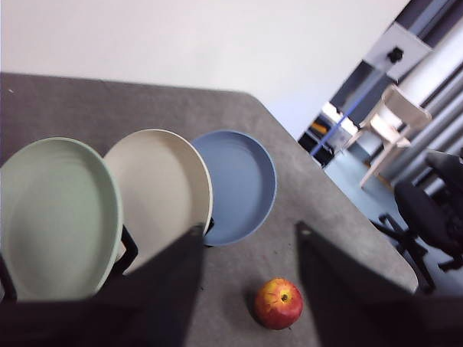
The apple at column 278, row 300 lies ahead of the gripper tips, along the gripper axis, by 300 millimetres.
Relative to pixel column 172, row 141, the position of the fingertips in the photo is lower.
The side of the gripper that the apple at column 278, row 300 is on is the right.
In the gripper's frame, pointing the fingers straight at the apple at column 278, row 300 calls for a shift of 41 millimetres right and 302 millimetres down.
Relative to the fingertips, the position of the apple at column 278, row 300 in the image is lower.
